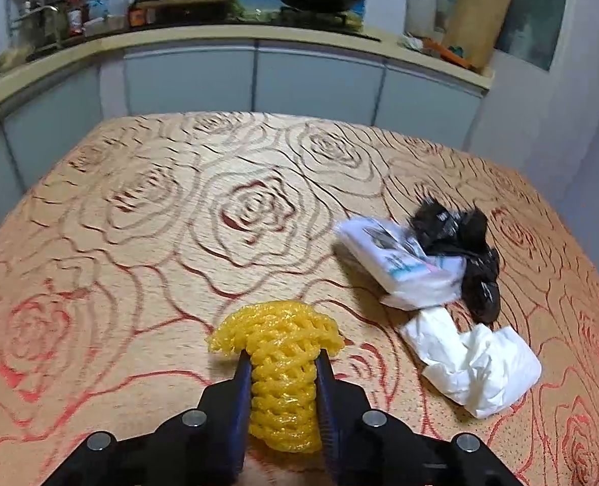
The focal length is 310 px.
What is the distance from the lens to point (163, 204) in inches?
8.60

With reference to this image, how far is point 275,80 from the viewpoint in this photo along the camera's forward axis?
0.776 metres

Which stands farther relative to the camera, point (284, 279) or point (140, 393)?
point (284, 279)

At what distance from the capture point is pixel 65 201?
0.212m

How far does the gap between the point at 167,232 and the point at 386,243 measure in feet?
0.454

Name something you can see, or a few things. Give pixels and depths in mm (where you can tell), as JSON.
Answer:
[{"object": "rose-patterned counter", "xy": [104, 252], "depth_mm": 176}, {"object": "white printed wrapper", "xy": [402, 262], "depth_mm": 142}, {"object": "crumpled white tissue", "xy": [478, 368], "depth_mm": 117}, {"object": "yellow foam net sleeve", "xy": [278, 368]}, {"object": "black plastic bag", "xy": [468, 247], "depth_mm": 177}]

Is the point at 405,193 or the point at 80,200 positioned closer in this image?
the point at 80,200

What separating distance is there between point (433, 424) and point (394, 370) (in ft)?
0.115

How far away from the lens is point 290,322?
0.103 metres

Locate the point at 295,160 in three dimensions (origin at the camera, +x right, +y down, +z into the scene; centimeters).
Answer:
(-0.3, -7.9, 29.1)

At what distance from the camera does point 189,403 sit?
0.117 metres

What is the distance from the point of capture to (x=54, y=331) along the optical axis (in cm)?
12.8

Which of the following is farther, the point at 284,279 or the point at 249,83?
the point at 249,83

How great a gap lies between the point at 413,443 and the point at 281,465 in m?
0.071

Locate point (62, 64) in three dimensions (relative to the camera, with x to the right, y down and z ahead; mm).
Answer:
(-484, -407, 436)

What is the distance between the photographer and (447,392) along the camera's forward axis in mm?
127

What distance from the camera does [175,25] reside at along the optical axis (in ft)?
2.179

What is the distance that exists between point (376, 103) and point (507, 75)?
0.463 metres
